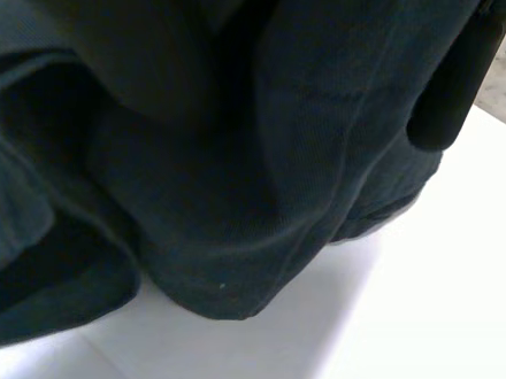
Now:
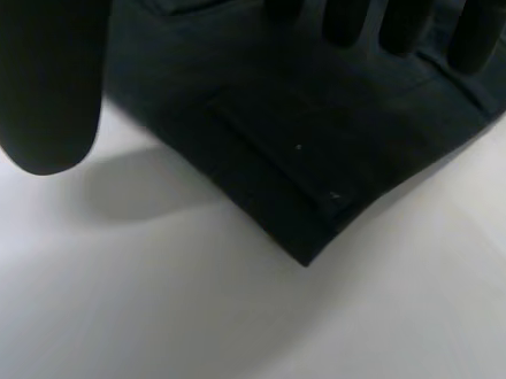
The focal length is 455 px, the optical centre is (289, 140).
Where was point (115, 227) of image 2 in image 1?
out of view
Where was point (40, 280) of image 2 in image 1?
out of view
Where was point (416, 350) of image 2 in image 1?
out of view
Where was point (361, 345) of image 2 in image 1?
out of view
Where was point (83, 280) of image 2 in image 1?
out of view
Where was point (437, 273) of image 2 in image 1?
out of view
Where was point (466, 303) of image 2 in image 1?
out of view
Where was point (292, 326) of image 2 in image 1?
out of view
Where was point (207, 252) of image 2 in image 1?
out of view
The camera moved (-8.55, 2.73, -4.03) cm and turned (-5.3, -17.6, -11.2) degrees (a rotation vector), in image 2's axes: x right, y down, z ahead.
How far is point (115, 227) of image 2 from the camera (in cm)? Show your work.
Match in image 1: out of view, so can't triangulate
Depth ~ 14.4 cm
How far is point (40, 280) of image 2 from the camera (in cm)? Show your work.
Match in image 1: out of view, so can't triangulate
Depth ~ 12.8 cm
